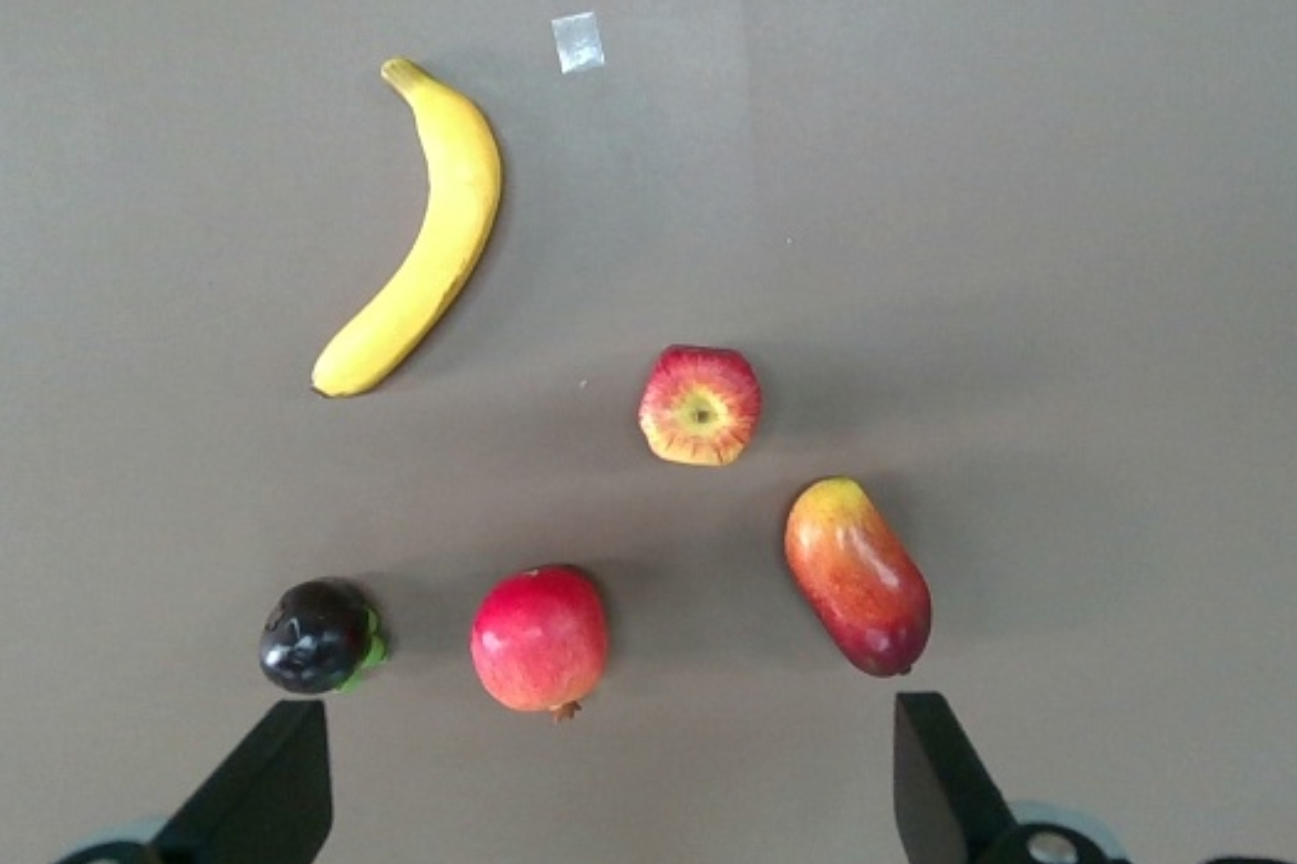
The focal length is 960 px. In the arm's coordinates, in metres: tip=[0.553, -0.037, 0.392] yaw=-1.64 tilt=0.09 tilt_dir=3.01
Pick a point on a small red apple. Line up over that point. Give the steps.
Small red apple: pixel (701, 404)
Going straight down, the gripper lands at: (663, 353)
Gap right in the picture ≈ 0.020 m
Gap up in the picture ≈ -0.026 m
Picture right, in the arm's axes = (cos(yaw), sin(yaw)) = (cos(-1.64), sin(-1.64)) = (-0.069, -0.998)
Picture up, in the arm's axes = (-sin(yaw), cos(yaw)) = (0.998, -0.069)
Move = gap right * picture right + gap up * picture up = 0.020 * (-0.069, -0.998) + (-0.026) * (0.998, -0.069) = (-0.027, -0.018) m
Goal = tip + move = (0.553, -0.037) + (-0.027, -0.018) = (0.526, -0.055) m
Distance to move = sqrt((-0.027)^2 + (-0.018)^2) = 0.032 m
Lined up to begin with (within 0.02 m)? 0.032 >= 0.02, so no
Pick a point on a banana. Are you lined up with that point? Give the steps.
Banana: pixel (409, 305)
Going straight down, the gripper lands at: (663, 353)
Gap right in the picture ≈ -0.137 m
Gap up in the picture ≈ 0.027 m
Picture right, in the arm's axes = (cos(yaw), sin(yaw)) = (cos(-1.64), sin(-1.64)) = (-0.069, -0.998)
Picture up, in the arm's axes = (-sin(yaw), cos(yaw)) = (0.998, -0.069)
Move = gap right * picture right + gap up * picture up = -0.137 * (-0.069, -0.998) + 0.027 * (0.998, -0.069) = (0.036, 0.135) m
Goal = tip + move = (0.553, -0.037) + (0.036, 0.135) = (0.589, 0.098) m
Distance to move = sqrt(0.036^2 + 0.135^2) = 0.140 m
Lined up (within 0.02 m)? 0.140 >= 0.02, so no
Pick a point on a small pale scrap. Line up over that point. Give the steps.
Small pale scrap: pixel (580, 48)
Going straight down, the gripper lands at: (663, 353)
Gap right in the picture ≈ -0.043 m
Gap up in the picture ≈ 0.162 m
Picture right, in the arm's axes = (cos(yaw), sin(yaw)) = (cos(-1.64), sin(-1.64)) = (-0.069, -0.998)
Picture up, in the arm's axes = (-sin(yaw), cos(yaw)) = (0.998, -0.069)
Move = gap right * picture right + gap up * picture up = -0.043 * (-0.069, -0.998) + 0.162 * (0.998, -0.069) = (0.165, 0.032) m
Goal = tip + move = (0.553, -0.037) + (0.165, 0.032) = (0.718, -0.005) m
Distance to move = sqrt(0.165^2 + 0.032^2) = 0.168 m
Lined up to begin with (within 0.02 m)? 0.168 >= 0.02, so no
